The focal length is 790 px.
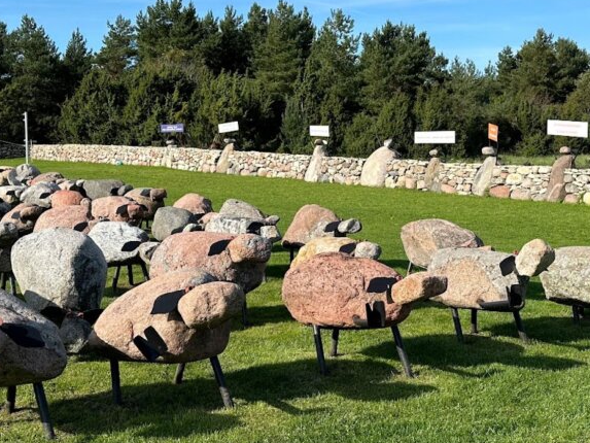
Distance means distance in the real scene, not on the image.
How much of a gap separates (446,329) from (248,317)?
1.88 meters

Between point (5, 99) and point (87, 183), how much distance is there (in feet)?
92.4

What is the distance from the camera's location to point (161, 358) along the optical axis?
15.3 ft

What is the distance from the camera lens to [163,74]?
38428mm

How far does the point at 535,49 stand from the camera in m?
41.8

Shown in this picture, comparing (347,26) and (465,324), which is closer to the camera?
(465,324)

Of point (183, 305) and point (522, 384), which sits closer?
point (183, 305)

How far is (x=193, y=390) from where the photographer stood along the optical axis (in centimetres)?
549

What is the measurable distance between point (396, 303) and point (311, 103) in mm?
30785

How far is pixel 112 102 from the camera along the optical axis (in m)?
38.6

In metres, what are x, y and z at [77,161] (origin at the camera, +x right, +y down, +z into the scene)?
(-9.57, -2.67, 34.95)

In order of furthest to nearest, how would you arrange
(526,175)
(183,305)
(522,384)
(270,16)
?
1. (270,16)
2. (526,175)
3. (522,384)
4. (183,305)

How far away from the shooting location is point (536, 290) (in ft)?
29.0

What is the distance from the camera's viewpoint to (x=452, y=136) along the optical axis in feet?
83.6

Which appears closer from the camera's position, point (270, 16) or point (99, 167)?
point (99, 167)

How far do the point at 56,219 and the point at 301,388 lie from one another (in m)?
3.90

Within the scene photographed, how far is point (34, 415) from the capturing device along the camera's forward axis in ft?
16.5

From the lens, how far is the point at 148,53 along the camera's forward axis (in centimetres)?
4640

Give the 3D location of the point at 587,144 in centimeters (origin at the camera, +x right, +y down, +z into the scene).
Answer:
(1236, -325, 3303)

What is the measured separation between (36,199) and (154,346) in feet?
21.5

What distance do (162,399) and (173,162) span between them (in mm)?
26843

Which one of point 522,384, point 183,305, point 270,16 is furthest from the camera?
point 270,16

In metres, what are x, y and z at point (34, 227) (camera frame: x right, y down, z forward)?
(-2.62, 0.05, 8.00)
